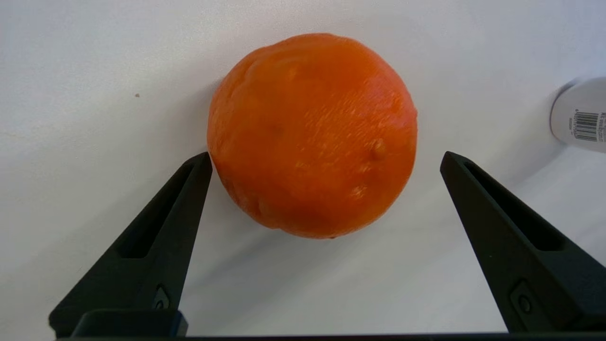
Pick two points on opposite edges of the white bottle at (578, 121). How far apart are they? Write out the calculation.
Physical size: about 4.2 cm
Edges: (578, 83), (578, 146)
Size in the image = 146 - 83 = 63 px
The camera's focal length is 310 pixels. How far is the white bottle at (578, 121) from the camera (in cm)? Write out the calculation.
Depth = focal length * physical size / size in the image = 310 * 4.2 / 63 = 20.7 cm
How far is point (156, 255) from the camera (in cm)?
7.3
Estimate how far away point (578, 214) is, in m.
0.255
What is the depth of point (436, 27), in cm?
16.5
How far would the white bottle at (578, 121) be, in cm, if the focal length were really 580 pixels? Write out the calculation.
Depth = focal length * physical size / size in the image = 580 * 4.2 / 63 = 38.7 cm
